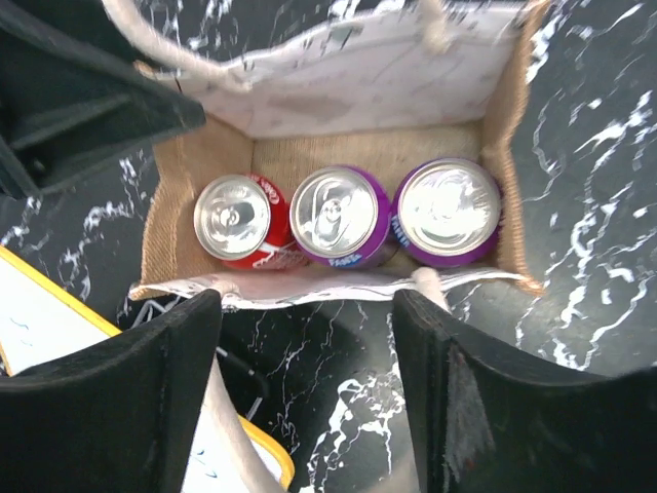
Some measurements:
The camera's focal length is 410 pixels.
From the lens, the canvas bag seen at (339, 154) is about 36.1 centimeters away.
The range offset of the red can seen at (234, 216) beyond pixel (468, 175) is 3.4 centimeters.
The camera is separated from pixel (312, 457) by 35.4 centimeters.
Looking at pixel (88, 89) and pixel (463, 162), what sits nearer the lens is pixel (88, 89).
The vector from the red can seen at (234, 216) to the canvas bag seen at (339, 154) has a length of 14.1 centimeters.
